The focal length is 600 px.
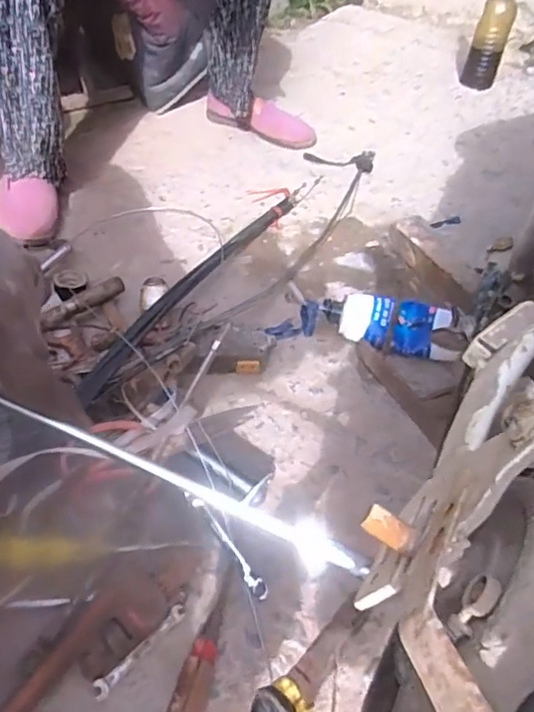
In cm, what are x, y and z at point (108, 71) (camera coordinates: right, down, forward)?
(-35.5, -63.5, 130.4)

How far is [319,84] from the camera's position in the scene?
1.467 metres

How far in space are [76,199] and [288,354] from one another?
0.515 meters

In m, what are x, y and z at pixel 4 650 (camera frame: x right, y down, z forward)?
(-0.230, 0.258, 0.504)

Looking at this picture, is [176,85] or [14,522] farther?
[176,85]

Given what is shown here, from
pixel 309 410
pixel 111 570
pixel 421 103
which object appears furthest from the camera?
pixel 421 103

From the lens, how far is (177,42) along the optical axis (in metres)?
1.130

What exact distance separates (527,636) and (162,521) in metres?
0.429

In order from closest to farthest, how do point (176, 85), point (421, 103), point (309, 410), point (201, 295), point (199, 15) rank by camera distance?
1. point (309, 410)
2. point (201, 295)
3. point (199, 15)
4. point (176, 85)
5. point (421, 103)

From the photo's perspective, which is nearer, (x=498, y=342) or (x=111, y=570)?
(x=498, y=342)

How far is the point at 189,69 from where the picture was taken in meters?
1.232

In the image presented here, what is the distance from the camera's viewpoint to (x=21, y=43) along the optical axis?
793 millimetres

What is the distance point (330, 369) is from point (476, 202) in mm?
537

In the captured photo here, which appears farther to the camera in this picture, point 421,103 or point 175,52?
point 421,103

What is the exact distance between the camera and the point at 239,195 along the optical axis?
1.085m

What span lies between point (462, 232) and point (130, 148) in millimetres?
647

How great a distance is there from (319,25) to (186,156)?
0.888m

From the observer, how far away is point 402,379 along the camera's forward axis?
785 millimetres

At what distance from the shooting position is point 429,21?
1849 mm

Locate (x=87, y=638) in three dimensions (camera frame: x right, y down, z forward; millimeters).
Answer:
(-155, 244, 502)

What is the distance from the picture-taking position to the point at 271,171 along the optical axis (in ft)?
3.797

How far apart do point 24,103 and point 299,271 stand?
48.3 cm

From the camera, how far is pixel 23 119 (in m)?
0.878
